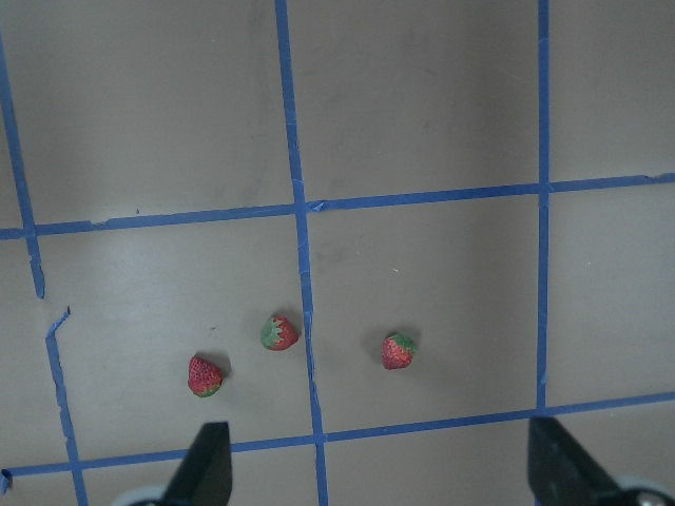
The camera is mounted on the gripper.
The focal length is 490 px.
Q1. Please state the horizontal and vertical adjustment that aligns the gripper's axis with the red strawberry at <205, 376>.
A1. 139 mm left, 85 mm down

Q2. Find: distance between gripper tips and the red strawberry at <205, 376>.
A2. 326 mm

